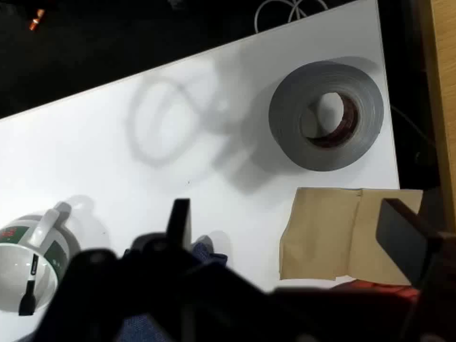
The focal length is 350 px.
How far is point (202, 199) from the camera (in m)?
0.554
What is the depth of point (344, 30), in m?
0.475
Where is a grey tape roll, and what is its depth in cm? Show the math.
Pixel: (326, 156)
Edge pixels: (282, 151), (370, 77)
Span in the image = √((370 − 282)² + (151 − 77)²) = 115 px
True span ≈ 14.9 cm
Distance from the camera = focal length × true span / span in the image = 350 × 14.9 / 115 = 45.3 cm
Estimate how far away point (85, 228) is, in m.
0.553
